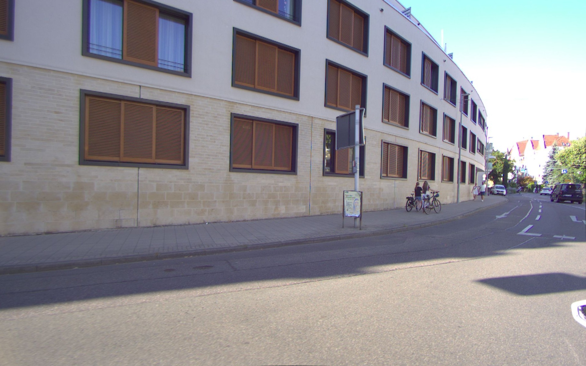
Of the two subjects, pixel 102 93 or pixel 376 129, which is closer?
pixel 102 93

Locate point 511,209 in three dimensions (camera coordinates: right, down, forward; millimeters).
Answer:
(13102, 1439, 18199)

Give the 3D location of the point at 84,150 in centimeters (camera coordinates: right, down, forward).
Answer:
(-616, -97, 878)

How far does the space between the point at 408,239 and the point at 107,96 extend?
970 cm

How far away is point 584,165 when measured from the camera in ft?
195

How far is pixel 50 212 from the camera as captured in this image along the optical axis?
8246 millimetres

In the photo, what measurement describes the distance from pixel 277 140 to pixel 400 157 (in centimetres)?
947

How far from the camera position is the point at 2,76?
25.2ft

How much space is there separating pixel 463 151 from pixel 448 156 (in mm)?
4500

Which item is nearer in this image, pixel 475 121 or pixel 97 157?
pixel 97 157

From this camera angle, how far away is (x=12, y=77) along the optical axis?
779 centimetres

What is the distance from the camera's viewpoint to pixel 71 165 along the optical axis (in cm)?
848

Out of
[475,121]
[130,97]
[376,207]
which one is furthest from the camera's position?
[475,121]

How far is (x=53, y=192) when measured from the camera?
8252 mm

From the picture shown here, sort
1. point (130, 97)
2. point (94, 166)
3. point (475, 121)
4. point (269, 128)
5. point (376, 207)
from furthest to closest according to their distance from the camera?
1. point (475, 121)
2. point (376, 207)
3. point (269, 128)
4. point (130, 97)
5. point (94, 166)

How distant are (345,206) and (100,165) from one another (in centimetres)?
774

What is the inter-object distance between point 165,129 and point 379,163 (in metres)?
11.1

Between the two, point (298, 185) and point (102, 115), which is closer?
point (102, 115)

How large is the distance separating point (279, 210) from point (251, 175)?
187 centimetres

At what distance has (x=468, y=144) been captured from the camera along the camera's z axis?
3083cm

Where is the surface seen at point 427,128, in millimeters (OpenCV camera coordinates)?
(9354, -3884, 21312)

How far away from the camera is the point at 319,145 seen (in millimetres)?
13459

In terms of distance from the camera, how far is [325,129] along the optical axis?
1423cm
